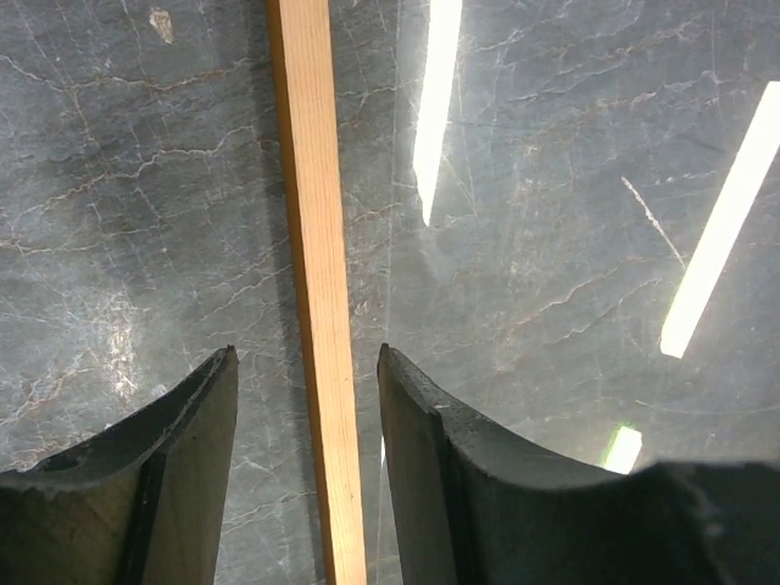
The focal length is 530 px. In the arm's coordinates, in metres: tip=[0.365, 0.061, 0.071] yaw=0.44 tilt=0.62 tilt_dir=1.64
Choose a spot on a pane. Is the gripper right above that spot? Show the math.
Pane: at (583, 243)
Going straight down, the gripper lands at: (269, 295)
Error right in the picture ≈ 0.145 m
Error up in the picture ≈ 0.012 m
Picture right, in the arm's axes = (cos(yaw), sin(yaw)) = (cos(0.44), sin(0.44)) = (0.905, 0.426)
Picture up, in the arm's axes = (-sin(yaw), cos(yaw)) = (-0.426, 0.905)
Move = error right * picture right + error up * picture up = 0.145 * (0.905, 0.426) + 0.012 * (-0.426, 0.905) = (0.126, 0.073) m
Goal = tip + move = (0.365, 0.061) + (0.126, 0.073) = (0.491, 0.134) m
Distance to move = sqrt(0.126^2 + 0.073^2) = 0.146 m
Lined up (within 0.02 m)? 0.146 >= 0.02, so no
